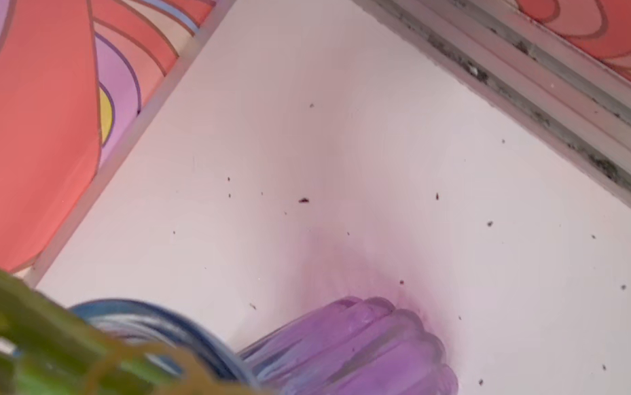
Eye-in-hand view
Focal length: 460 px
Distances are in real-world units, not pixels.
The Euclidean distance from the spot at column 437, row 226 to the spot at column 102, row 208 measures 11.7 inches.
The distance from the camera to the spot at column 296, row 147 comes out to 13.5 inches.
The spot at column 395, row 292 sits 11.6 inches from the camera.
Checking the spot at column 318, row 73 against the spot at column 437, row 226, the farther from the camera turns out to be the spot at column 318, row 73.
